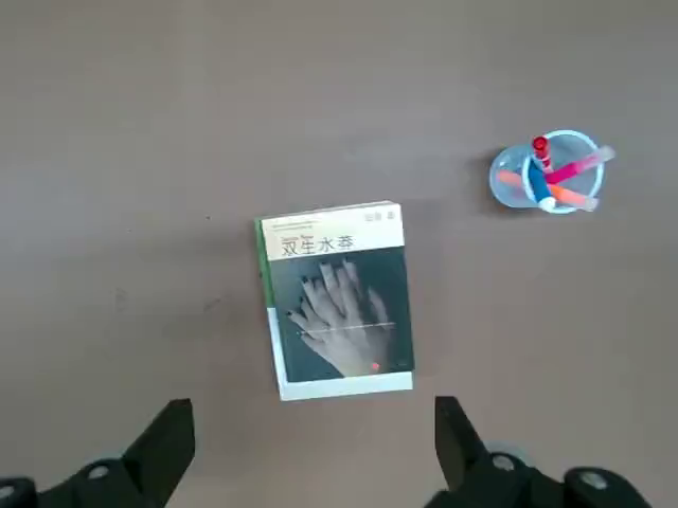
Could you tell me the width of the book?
Edge to edge, the book spans 17.7 centimetres.

